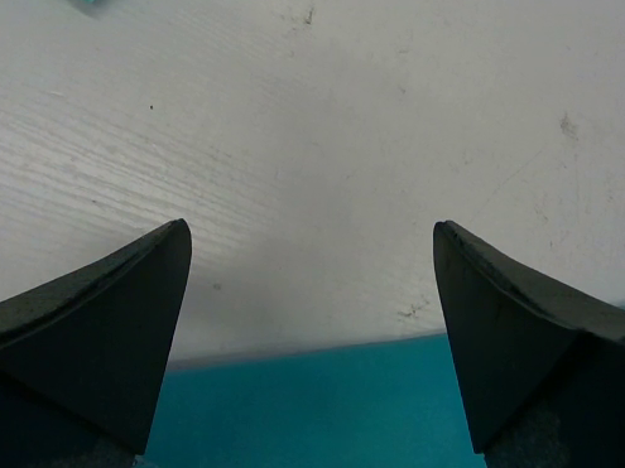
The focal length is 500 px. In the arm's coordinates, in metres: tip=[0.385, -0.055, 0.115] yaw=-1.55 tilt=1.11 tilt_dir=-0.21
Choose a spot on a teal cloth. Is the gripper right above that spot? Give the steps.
Teal cloth: at (375, 406)
Where the gripper would land: (237, 241)
Gap right in the picture ≈ 0.071 m
Gap up in the picture ≈ -0.081 m
Picture right, in the arm's axes = (cos(yaw), sin(yaw)) = (cos(-1.55), sin(-1.55)) = (0.021, -1.000)
Picture up, in the arm's axes = (-sin(yaw), cos(yaw)) = (1.000, 0.021)
Move = gap right × picture right + gap up × picture up = 0.071 × (0.021, -1.000) + (-0.081) × (1.000, 0.021) = (-0.080, -0.073) m
Goal = tip + move = (0.385, -0.055) + (-0.080, -0.073) = (0.305, -0.128) m
Length of the move = √((-0.080)² + (-0.073)²) = 0.108 m
Lined up (within 0.02 m)? 0.108 ≥ 0.02, so no
